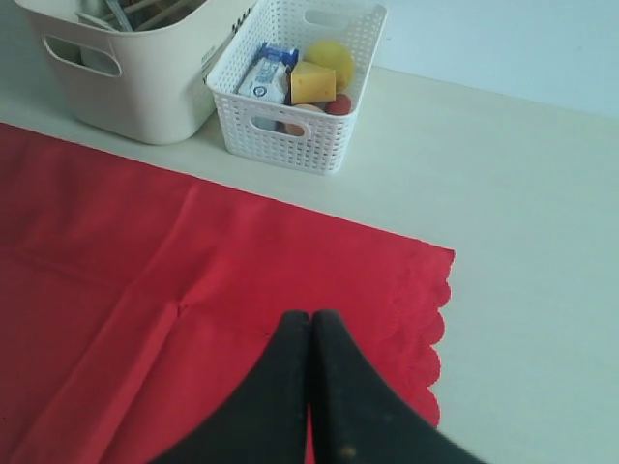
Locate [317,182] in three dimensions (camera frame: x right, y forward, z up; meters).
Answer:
(0.011, 0.497, 0.033)

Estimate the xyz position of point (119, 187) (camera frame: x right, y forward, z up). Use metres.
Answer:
(-0.184, 0.470, 0.026)

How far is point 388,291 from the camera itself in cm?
41.4

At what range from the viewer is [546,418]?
0.365 meters

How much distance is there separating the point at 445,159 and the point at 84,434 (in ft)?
1.383

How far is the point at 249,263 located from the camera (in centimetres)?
42.6

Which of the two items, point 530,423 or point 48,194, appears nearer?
point 530,423

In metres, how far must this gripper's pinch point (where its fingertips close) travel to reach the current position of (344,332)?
0.019

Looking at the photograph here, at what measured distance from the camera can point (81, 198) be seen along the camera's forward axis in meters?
0.459

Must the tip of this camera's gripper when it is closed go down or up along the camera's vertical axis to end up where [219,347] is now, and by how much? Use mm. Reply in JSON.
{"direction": "down", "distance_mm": 73}

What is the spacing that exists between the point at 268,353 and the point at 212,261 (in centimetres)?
34.2

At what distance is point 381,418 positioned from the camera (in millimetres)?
72

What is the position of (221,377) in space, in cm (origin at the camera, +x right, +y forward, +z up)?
(-6.5, 36.6, -12.5)

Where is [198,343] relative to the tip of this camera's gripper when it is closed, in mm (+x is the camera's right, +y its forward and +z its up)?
(-88, 260, -70)

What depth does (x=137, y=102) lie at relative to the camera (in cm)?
46.1

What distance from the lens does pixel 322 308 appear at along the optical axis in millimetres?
406

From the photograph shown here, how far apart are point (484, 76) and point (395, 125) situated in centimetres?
13.6

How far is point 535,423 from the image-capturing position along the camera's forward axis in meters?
0.363

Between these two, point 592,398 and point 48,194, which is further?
point 48,194

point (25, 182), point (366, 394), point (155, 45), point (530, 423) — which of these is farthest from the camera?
point (25, 182)

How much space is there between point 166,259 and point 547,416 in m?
0.333

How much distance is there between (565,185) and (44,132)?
0.559 meters

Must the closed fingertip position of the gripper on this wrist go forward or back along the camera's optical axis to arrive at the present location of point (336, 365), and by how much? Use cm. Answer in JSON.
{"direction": "back", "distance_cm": 3.1}

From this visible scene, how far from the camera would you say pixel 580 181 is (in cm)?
52.0

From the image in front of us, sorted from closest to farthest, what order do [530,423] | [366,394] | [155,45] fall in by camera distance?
1. [366,394]
2. [530,423]
3. [155,45]

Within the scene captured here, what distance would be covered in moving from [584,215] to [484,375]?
220 mm

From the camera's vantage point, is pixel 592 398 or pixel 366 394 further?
pixel 592 398
